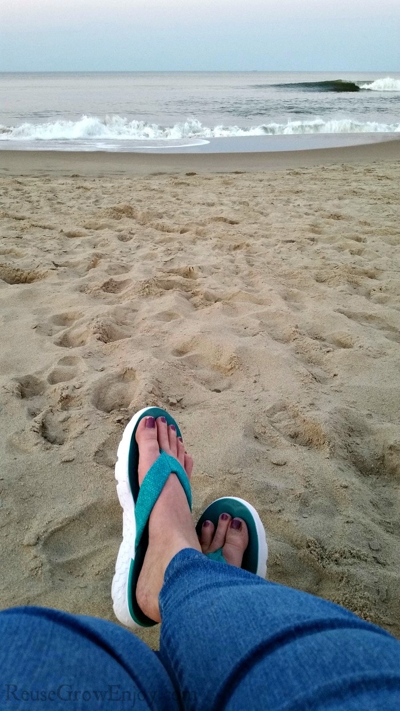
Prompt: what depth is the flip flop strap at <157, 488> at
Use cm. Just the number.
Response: 65

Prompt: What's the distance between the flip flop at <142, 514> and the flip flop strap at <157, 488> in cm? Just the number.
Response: 5

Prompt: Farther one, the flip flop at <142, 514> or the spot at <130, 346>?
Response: spot at <130, 346>

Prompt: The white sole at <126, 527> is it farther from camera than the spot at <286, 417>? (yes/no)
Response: no

